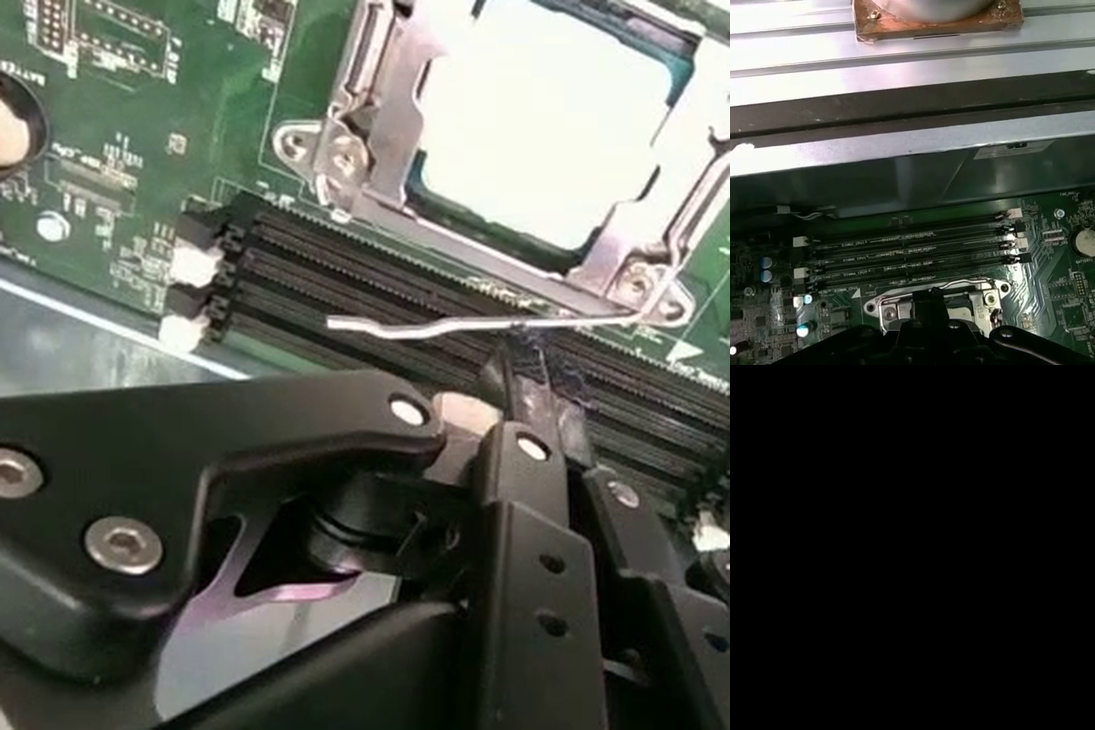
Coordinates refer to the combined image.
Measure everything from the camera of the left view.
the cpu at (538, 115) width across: 1.9 inches
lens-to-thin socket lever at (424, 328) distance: 8.2 inches
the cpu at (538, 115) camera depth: 6.5 inches
